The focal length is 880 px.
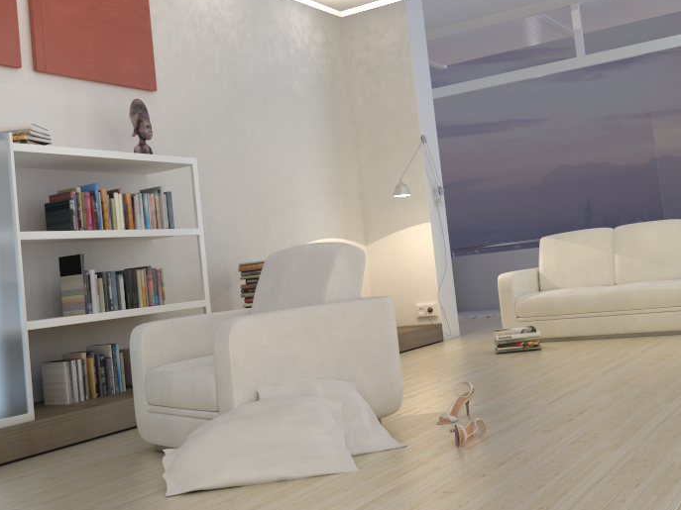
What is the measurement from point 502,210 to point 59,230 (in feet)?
34.9

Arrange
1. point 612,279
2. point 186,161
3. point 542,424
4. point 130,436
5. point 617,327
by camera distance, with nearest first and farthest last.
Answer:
point 542,424 → point 130,436 → point 186,161 → point 617,327 → point 612,279

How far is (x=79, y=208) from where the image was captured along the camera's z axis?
5005 millimetres

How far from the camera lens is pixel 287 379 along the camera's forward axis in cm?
355

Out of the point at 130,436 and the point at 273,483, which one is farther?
the point at 130,436

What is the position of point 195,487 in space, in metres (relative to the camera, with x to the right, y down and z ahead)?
(-0.50, 0.80, 3.11)

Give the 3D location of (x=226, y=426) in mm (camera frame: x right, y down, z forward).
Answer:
(-415, 624, 3265)

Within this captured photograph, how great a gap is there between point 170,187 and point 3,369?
7.55 ft

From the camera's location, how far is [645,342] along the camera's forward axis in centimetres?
612

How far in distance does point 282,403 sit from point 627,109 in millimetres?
13178

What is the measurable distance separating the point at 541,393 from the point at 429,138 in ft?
13.7

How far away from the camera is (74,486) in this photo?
11.3 ft

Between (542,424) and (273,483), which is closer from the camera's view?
(273,483)

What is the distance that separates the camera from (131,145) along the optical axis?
19.5 feet

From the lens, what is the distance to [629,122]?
1504cm

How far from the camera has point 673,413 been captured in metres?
3.53

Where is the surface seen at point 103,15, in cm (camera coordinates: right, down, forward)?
(-156, -158, 578)

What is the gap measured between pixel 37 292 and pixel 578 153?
11.5 m

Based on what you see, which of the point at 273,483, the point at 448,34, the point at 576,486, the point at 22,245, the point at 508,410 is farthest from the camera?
the point at 448,34

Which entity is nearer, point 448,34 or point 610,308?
point 610,308

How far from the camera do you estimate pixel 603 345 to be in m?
6.24

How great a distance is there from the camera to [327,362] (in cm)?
368

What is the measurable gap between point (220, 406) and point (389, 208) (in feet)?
16.2
